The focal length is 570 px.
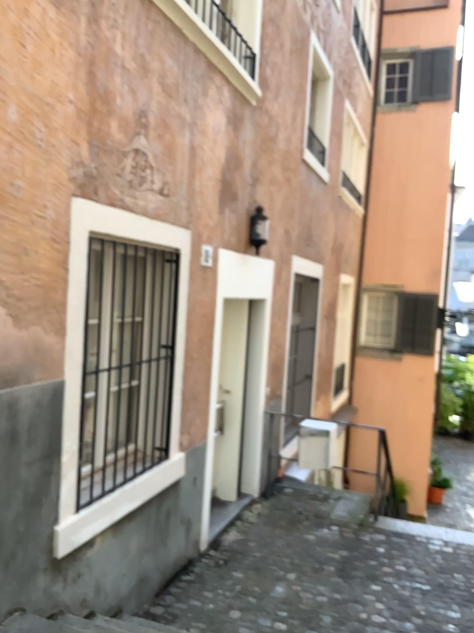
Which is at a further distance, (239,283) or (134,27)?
(239,283)

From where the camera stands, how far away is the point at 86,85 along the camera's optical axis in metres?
2.74

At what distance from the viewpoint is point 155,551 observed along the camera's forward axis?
3805 mm

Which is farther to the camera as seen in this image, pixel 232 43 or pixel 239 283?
pixel 239 283

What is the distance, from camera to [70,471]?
2.82 meters

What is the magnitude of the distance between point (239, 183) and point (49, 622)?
344 centimetres

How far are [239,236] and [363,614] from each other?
299 cm

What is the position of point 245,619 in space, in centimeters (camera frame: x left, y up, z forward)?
(-5, -194, 365)

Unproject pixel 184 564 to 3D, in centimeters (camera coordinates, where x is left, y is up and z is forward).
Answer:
(40, -186, 429)

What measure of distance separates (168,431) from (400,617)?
1.97m

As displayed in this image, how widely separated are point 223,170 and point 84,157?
1862mm

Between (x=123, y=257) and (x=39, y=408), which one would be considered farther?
(x=123, y=257)

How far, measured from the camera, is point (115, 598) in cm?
338

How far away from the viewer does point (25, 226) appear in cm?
241

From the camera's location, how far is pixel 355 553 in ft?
15.2

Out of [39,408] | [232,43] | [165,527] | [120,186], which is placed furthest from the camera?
[232,43]

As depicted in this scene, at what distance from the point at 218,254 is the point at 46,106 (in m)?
2.23

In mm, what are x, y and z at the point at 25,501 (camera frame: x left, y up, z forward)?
(933, -814, 2525)

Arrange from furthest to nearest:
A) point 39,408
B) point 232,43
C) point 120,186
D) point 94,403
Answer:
point 232,43 → point 94,403 → point 120,186 → point 39,408

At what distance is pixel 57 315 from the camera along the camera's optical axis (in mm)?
2682

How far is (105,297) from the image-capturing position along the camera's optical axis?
3561 mm

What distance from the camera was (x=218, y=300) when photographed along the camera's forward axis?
4.65m

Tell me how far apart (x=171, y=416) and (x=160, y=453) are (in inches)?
10.4
